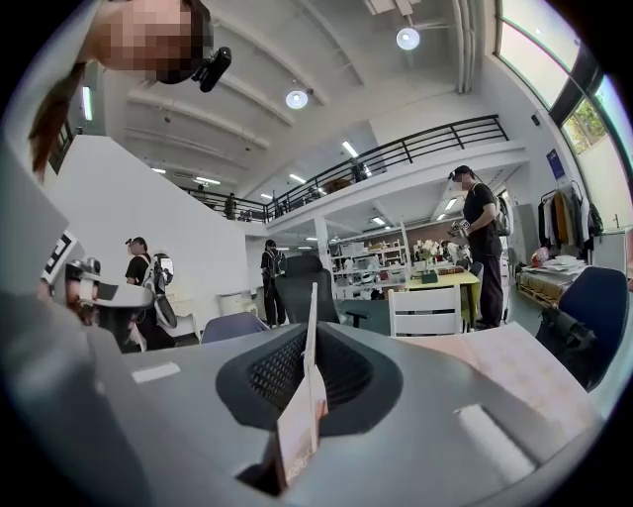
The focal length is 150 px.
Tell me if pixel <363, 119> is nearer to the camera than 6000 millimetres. yes
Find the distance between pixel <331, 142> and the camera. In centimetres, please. 486.4 centimetres
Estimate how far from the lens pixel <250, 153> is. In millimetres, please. 5501 millimetres
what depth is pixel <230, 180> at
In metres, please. 6.422 metres
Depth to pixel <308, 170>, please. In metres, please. 6.468 metres
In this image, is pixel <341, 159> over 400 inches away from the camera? no
